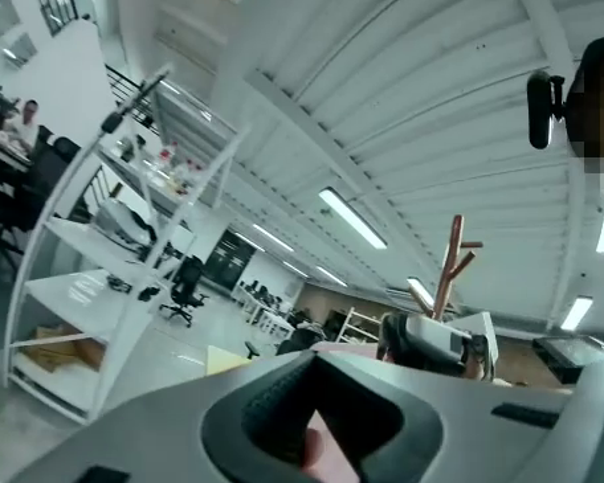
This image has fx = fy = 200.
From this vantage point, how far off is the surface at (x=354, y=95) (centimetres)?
Approximately 145.2 cm.
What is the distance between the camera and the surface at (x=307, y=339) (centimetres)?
It's roughly 159.9 cm from the lens.
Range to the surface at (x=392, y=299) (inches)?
Maybe 174.1 in.
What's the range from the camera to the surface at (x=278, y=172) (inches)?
Looks like 123.1 in.
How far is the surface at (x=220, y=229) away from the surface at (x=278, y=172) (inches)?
Best guess: 93.2 in.
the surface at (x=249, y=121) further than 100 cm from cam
yep
